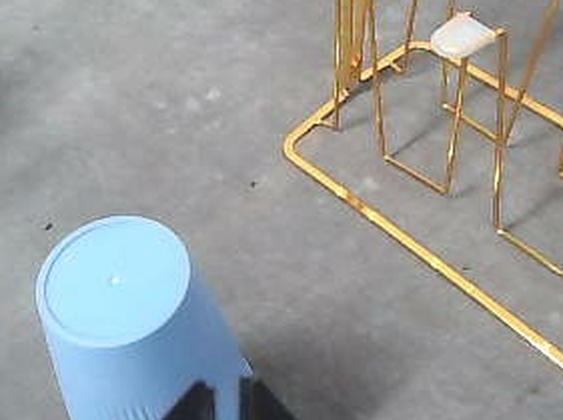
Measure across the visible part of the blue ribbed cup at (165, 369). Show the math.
Real span ≈ 7.0 cm
Opposite edges: (65, 399), (238, 348)
Span in the image = sqrt((238 - 65)^2 + (399 - 348)^2) = 180 px
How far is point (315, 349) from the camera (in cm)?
45.7
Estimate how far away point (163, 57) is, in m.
0.606
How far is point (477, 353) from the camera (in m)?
0.445
